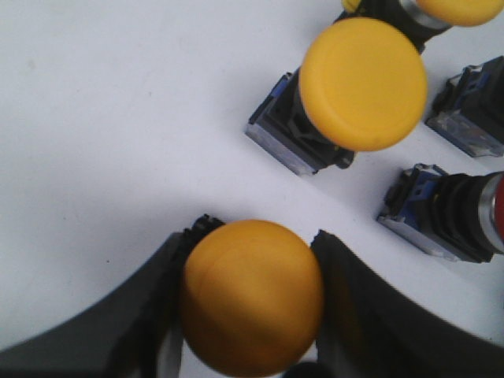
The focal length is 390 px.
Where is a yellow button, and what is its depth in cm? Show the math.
Pixel: (363, 78)
Edge pixels: (317, 38), (409, 131)
Apparent size = √((409 − 317)² + (131 − 38)²) = 131 px
Real size ≈ 3.7 cm
Distance = focal length × real size ÷ apparent size = 390 × 3.7 ÷ 131 = 11.0 cm
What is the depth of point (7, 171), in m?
0.15
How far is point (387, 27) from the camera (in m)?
0.11
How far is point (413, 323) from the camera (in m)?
0.07
